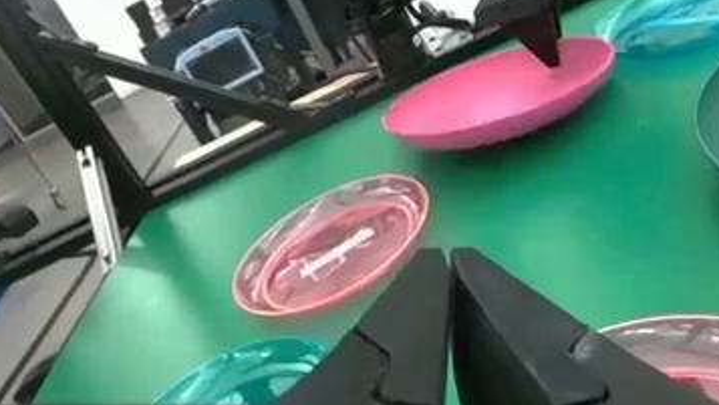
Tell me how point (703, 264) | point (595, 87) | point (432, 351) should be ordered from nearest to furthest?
point (432, 351)
point (703, 264)
point (595, 87)

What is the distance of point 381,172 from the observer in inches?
23.03

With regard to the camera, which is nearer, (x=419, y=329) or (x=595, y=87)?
(x=419, y=329)

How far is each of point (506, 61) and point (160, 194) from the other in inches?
17.83

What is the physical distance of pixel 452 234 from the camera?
0.440m

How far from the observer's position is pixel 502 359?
75 mm

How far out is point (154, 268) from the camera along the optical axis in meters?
0.645

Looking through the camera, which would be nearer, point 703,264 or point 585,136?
point 703,264

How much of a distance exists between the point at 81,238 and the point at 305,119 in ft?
0.963

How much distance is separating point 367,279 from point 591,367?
36.7cm

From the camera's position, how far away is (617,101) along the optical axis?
491 mm

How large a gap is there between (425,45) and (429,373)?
0.721 m

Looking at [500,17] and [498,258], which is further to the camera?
[500,17]

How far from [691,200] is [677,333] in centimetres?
10.3

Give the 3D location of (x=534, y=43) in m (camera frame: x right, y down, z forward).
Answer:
(0.146, -0.133, 0.531)

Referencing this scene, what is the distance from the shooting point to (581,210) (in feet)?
1.294

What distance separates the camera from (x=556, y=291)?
0.343 m

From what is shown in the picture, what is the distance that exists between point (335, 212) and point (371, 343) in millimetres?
452

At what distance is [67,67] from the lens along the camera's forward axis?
2.395 feet

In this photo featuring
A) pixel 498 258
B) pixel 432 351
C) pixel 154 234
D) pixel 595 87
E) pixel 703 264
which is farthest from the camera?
pixel 154 234

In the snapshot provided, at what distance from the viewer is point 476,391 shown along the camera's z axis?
8.7 cm

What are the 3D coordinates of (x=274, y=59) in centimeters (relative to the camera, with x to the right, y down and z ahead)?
(-35.1, -59.9, 270.0)

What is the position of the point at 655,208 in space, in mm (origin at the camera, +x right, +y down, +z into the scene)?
(168, 3, 363)
